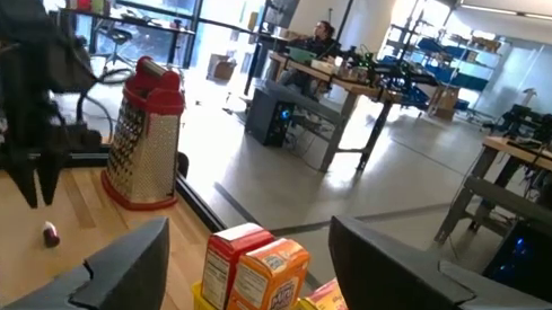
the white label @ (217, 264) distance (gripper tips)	0.310 metres.
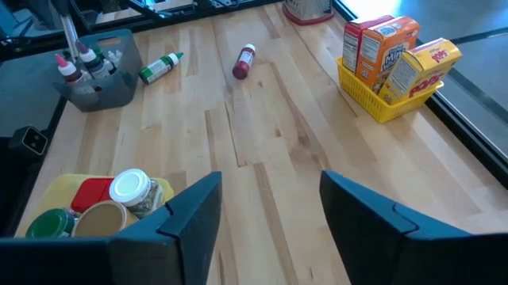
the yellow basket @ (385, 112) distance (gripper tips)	0.382 metres.
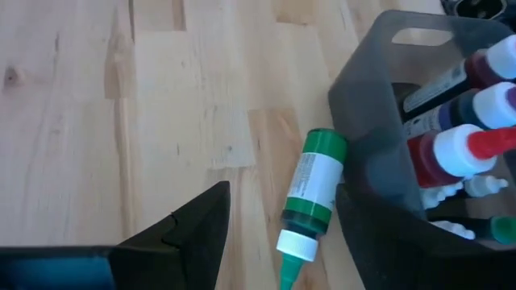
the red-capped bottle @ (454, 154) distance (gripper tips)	0.102 metres.
